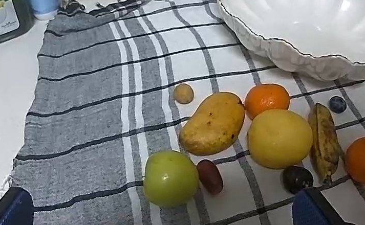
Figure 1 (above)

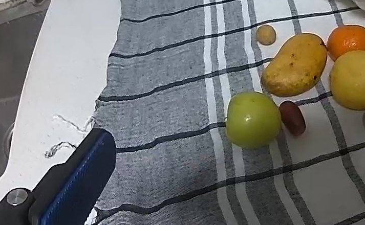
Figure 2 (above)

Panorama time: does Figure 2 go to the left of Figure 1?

Yes

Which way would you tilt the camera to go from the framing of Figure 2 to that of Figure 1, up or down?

Up

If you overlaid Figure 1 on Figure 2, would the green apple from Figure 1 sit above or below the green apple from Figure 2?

Below

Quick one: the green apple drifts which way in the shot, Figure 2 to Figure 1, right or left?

Left

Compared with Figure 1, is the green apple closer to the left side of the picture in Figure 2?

No

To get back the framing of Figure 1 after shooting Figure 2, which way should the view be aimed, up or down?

Up

